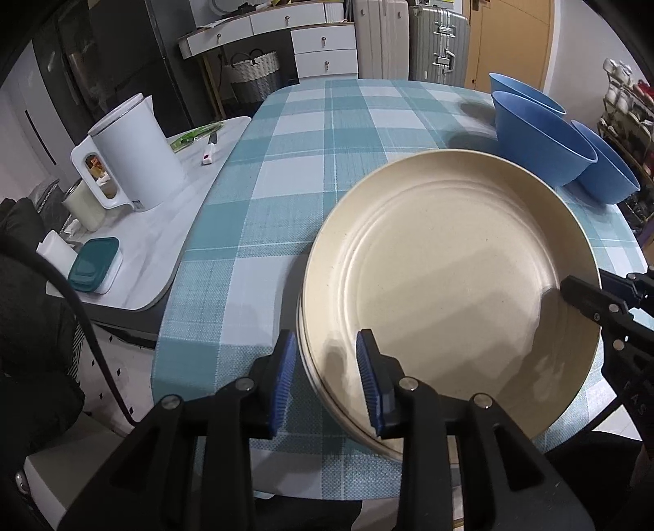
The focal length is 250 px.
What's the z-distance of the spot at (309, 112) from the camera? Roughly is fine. 37 centimetres
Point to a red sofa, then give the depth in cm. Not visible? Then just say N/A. N/A
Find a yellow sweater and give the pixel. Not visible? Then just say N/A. N/A
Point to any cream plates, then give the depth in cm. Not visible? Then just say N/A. (450, 293), 15 centimetres
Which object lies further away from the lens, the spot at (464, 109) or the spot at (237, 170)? The spot at (464, 109)
